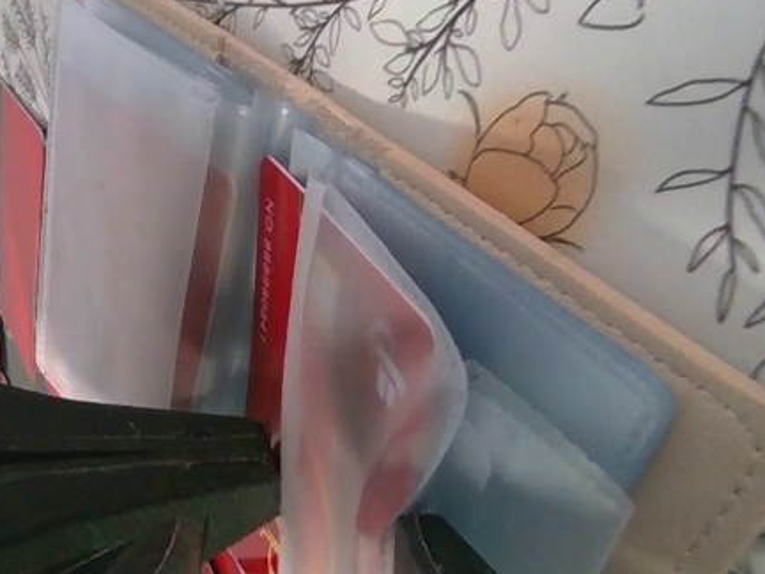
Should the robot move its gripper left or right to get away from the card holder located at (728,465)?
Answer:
Left.
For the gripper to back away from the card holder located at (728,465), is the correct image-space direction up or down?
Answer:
Down.
